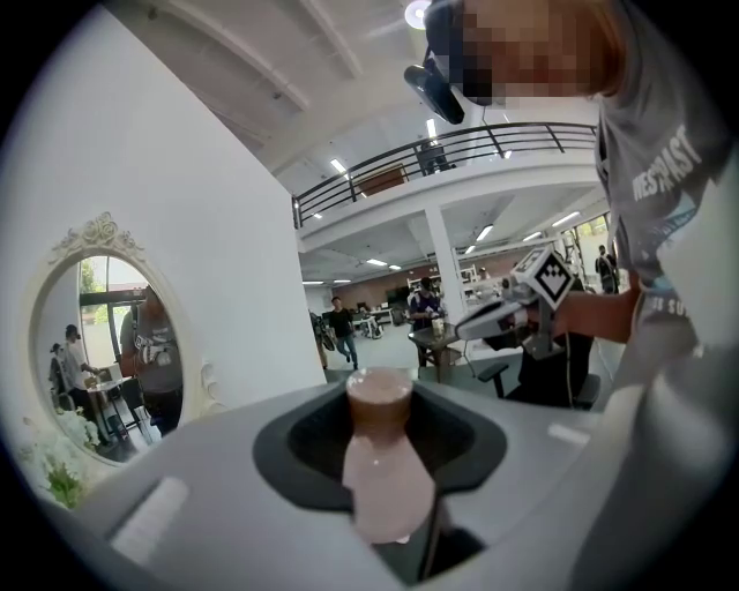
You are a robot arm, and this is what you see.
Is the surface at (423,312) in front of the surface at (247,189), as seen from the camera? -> No
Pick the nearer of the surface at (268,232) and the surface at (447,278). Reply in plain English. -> The surface at (268,232) is closer to the camera.
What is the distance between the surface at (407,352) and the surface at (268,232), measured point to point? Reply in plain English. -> Around 3.80 meters.
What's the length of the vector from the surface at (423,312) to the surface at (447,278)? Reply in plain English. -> That's roughly 0.69 meters.
